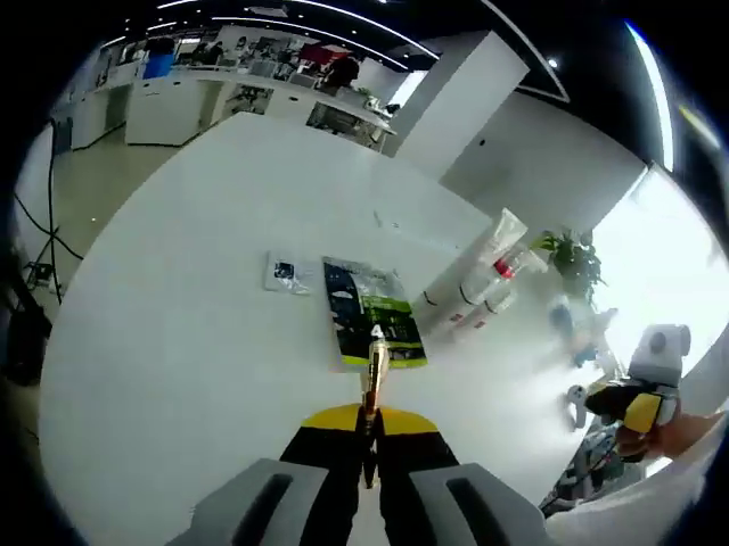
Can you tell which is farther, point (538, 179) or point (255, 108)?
point (255, 108)

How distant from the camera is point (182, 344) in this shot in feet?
0.520

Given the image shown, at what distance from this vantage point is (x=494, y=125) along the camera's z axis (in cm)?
239.3

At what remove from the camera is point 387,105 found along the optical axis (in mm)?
4322

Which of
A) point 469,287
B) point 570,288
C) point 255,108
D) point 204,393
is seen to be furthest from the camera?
point 255,108

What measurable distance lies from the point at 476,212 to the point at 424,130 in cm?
164.3

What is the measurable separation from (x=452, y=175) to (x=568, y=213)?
179.6 centimetres

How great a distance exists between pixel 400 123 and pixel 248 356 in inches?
116.63

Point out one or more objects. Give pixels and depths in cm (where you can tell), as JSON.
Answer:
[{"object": "small white sachet", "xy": [285, 273], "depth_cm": 26.4}, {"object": "red-collared spray bottle", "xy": [492, 282], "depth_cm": 25.0}, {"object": "potted plant", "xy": [575, 259], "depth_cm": 73.4}, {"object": "white tube", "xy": [499, 241], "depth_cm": 23.9}, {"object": "gold foil sachet", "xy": [374, 362]}, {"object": "white table", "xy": [170, 341], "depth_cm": 15.2}]

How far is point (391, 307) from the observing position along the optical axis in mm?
307

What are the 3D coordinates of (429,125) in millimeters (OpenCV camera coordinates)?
(603, -1813, 2003)

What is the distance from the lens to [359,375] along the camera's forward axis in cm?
23.2

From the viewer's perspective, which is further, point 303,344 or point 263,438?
point 303,344

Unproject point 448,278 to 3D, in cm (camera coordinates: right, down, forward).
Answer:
(9.3, -2.4, 28.5)

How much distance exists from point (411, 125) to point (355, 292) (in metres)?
2.573

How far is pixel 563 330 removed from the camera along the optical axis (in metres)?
0.755

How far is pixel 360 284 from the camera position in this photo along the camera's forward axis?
0.306m

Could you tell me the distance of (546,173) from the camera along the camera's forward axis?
1.901 m
